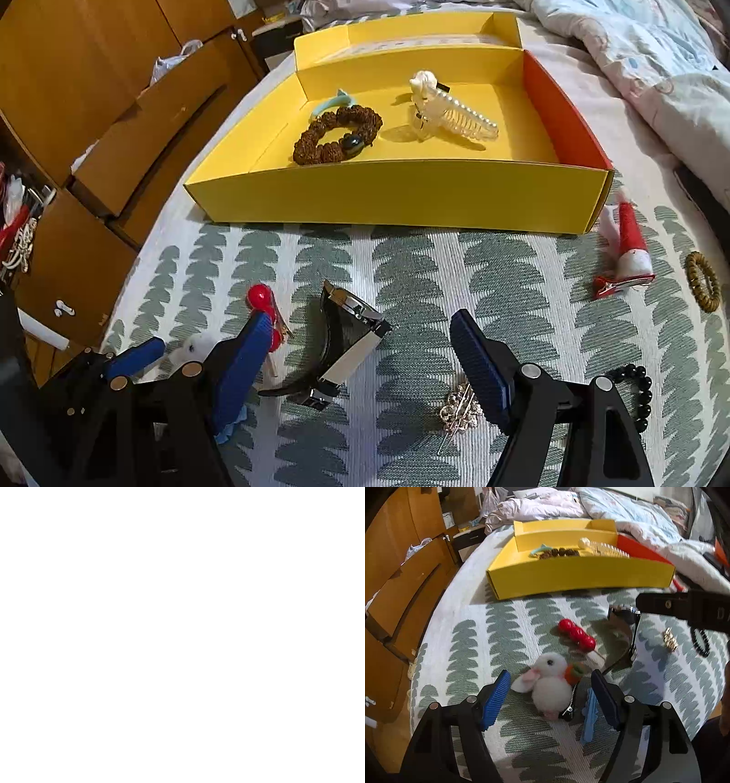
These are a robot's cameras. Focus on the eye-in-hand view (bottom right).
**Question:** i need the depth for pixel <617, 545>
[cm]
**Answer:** 34.1

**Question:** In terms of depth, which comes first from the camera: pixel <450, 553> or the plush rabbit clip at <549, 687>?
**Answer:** plush rabbit clip at <549, 687>

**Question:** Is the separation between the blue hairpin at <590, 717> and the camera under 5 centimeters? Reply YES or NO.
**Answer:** NO

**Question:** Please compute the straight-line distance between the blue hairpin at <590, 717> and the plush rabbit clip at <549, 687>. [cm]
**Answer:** 4.6

